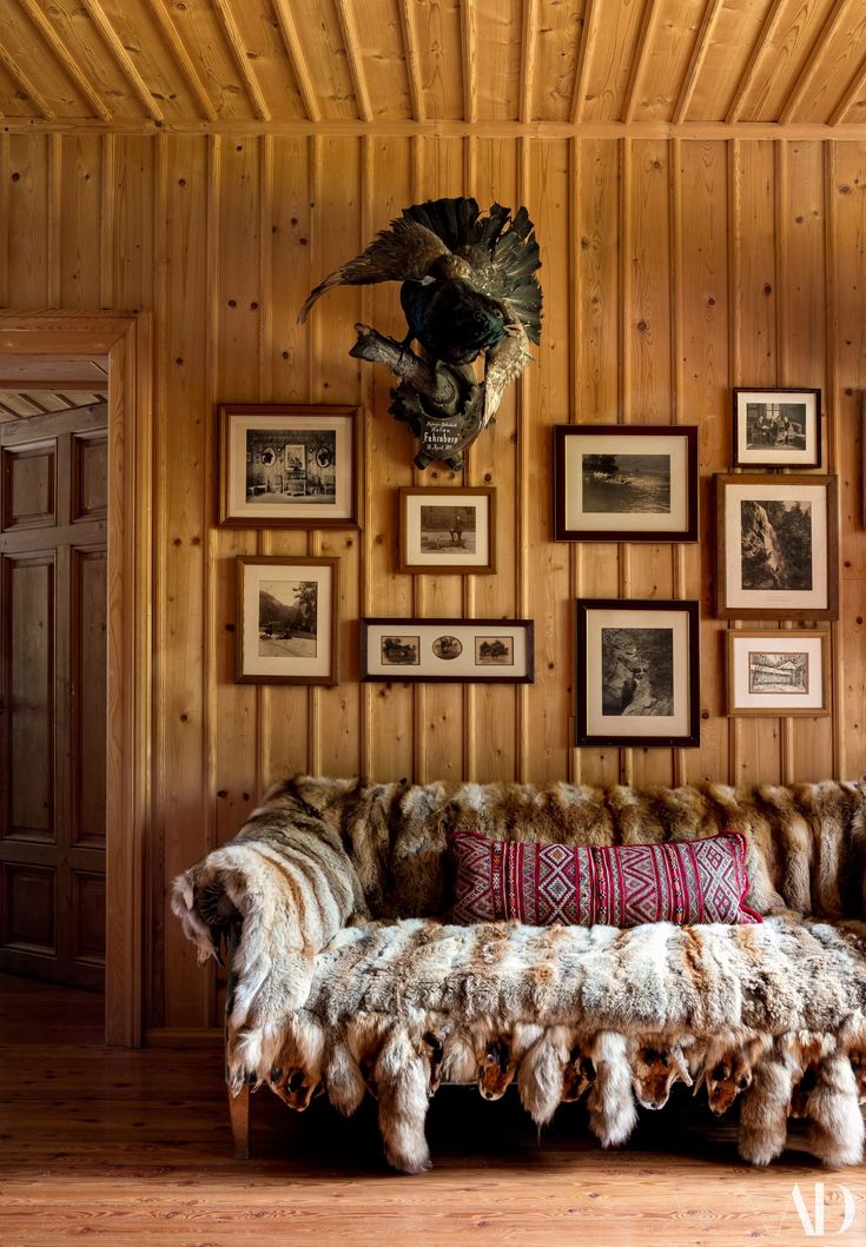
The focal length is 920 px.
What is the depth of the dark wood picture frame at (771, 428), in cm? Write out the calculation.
Endpoints: (733, 428), (821, 428)
Real size: about 30.4 cm
Size in pixels = 821 - 733 = 88 px
Distance = focal length * real size / size in pixels = 920 * 30.4 / 88 = 317.8 cm
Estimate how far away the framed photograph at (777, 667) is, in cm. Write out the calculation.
Endpoints: (725, 672), (829, 672)
Real size: about 35.5 cm
Size in pixels = 829 - 725 = 104 px
Distance = focal length * real size / size in pixels = 920 * 35.5 / 104 = 314.0 cm
